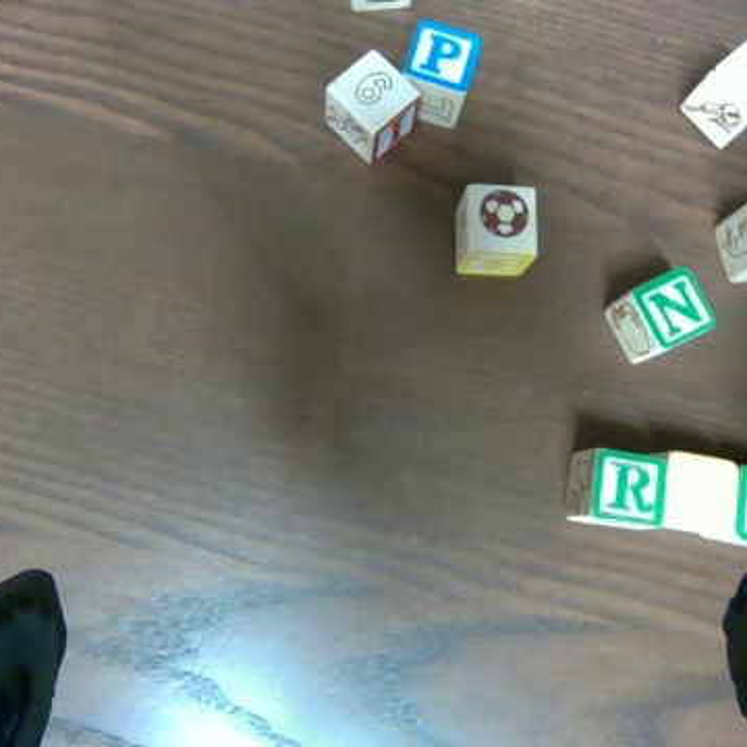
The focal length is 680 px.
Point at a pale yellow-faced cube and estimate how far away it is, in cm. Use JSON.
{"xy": [496, 208], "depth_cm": 28.3}
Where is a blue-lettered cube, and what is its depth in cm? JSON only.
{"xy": [447, 48], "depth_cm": 29.6}
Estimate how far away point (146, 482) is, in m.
0.280
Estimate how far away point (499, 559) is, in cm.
28.7
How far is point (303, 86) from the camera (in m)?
0.320
